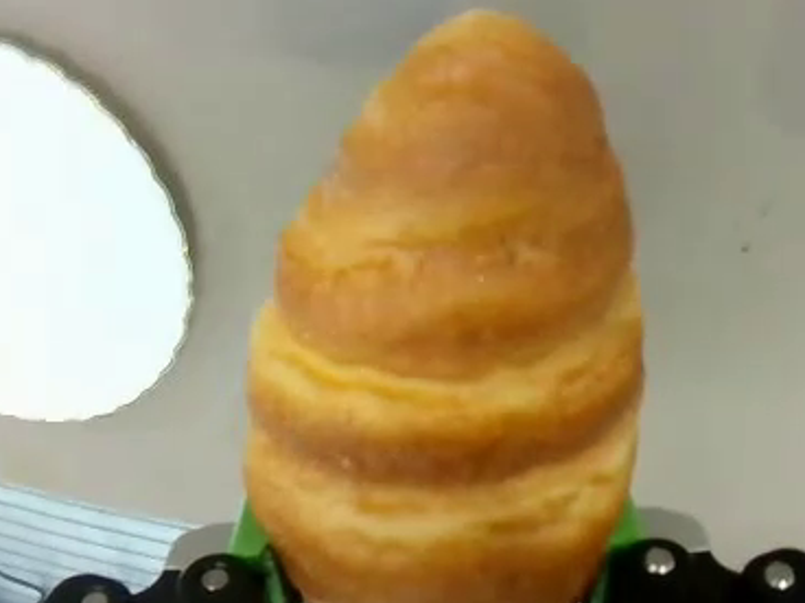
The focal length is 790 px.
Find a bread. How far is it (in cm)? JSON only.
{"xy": [447, 368], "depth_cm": 9.2}
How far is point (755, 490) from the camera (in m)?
0.434
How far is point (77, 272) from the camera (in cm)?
37.1
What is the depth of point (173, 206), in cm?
34.2
